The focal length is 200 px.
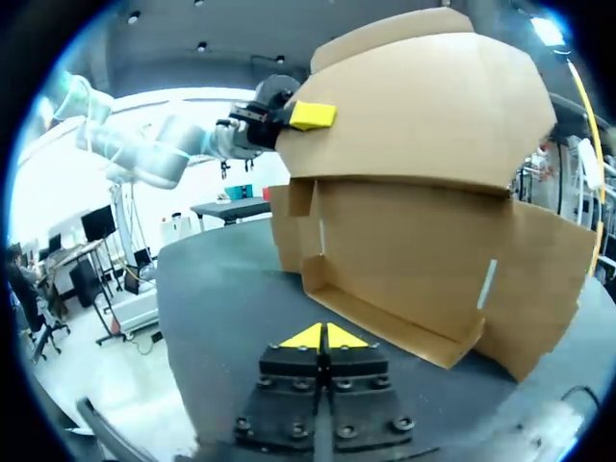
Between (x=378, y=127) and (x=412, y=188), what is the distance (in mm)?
58

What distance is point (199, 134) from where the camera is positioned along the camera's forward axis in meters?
0.30

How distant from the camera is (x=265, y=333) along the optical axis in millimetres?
187

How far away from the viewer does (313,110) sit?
0.510ft

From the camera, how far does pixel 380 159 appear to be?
0.13m

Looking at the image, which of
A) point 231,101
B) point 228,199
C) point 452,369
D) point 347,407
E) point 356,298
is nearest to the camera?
point 347,407

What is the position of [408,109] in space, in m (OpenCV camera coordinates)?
(0.059, -0.094, 0.104)

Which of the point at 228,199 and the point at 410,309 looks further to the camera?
the point at 228,199

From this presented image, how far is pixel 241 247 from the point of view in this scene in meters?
0.45

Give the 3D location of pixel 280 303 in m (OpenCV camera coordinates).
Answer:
(-0.051, 0.070, 0.239)

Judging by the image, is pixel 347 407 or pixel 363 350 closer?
pixel 347 407

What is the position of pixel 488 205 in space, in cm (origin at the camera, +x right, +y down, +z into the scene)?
(11.9, -3.0, 10.6)

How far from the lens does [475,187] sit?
0.09 m

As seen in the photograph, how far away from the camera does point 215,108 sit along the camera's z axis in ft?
7.64

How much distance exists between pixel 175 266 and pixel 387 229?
0.41 metres

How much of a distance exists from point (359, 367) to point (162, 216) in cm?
304.3

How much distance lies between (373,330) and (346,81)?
0.24 metres

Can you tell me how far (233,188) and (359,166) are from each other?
7.302 ft

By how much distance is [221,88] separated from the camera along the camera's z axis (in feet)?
6.38

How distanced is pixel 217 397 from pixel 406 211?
8.67 inches

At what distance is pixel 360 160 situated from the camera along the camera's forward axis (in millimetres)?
138

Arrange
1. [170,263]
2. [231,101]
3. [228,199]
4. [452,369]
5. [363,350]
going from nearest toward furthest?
[363,350]
[452,369]
[170,263]
[228,199]
[231,101]

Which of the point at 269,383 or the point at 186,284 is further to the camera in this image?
the point at 186,284
